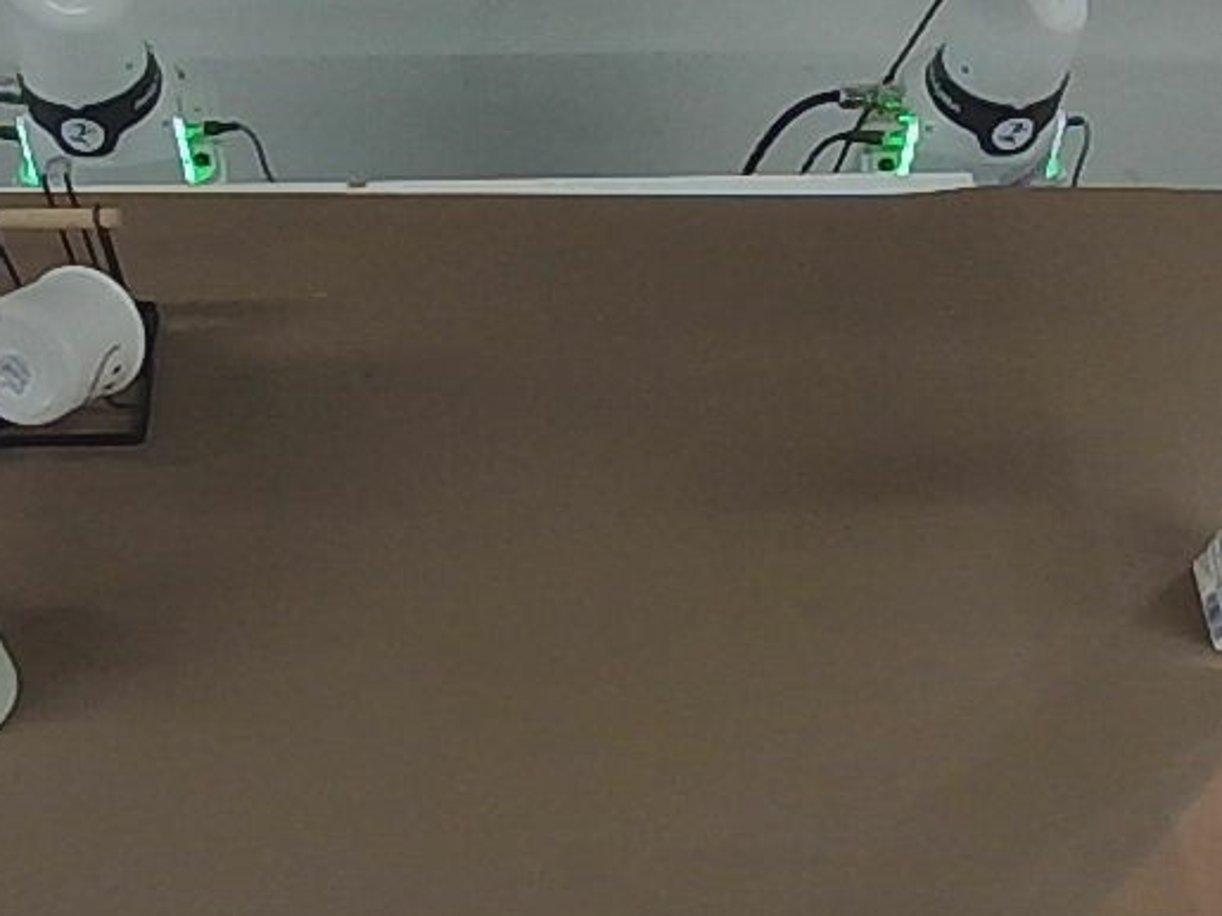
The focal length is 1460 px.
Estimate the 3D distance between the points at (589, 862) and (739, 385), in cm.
40.4
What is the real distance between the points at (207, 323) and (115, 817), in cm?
41.3
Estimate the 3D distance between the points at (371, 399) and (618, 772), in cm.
35.5
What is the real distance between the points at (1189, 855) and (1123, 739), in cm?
8.2
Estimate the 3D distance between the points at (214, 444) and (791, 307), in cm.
46.8
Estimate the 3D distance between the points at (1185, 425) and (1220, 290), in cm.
15.7
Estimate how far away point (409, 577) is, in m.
1.020
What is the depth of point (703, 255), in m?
1.209
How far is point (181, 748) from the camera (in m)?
0.944
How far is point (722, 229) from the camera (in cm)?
123.1
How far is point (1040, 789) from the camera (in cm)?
94.0
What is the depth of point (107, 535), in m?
1.040
